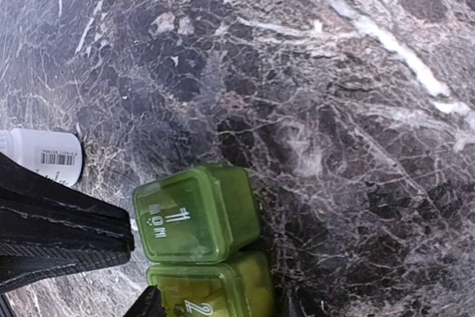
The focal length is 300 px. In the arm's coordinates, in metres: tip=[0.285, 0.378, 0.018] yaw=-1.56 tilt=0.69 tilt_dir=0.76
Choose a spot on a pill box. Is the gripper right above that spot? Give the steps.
Pill box: at (196, 217)
Going straight down, the gripper lands at: (225, 300)
Offset right in the picture ≈ -0.003 m
Offset up in the picture ≈ 0.031 m
Picture right, in the arm's axes = (cos(yaw), sin(yaw)) = (cos(-1.56), sin(-1.56)) = (0.011, -1.000)
Picture up, in the arm's axes = (-sin(yaw), cos(yaw)) = (1.000, 0.011)
Move = offset right × picture right + offset up × picture up = -0.003 × (0.011, -1.000) + 0.031 × (1.000, 0.011) = (0.031, 0.003) m
Target = tip + move = (0.285, 0.378) + (0.031, 0.003) = (0.316, 0.381) m
Length of the move = √(0.031² + 0.003²) = 0.031 m
Lined up (within 0.02 m)? 0.031 ≥ 0.02, so no
